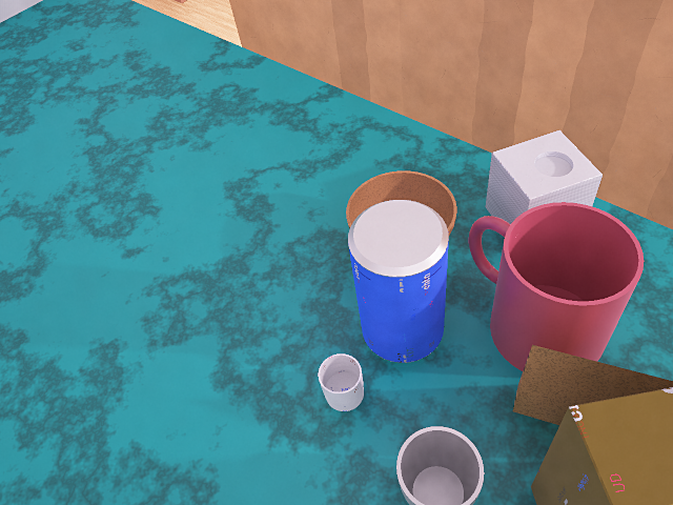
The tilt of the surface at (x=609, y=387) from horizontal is 90 degrees.
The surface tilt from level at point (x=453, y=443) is 86 degrees.
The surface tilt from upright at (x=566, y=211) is 0 degrees.
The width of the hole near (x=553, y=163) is 31 mm.
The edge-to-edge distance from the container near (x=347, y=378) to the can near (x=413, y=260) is 23 mm.
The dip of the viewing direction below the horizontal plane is 51 degrees.
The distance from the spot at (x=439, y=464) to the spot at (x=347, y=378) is 91 mm.
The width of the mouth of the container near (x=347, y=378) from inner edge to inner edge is 29 mm.
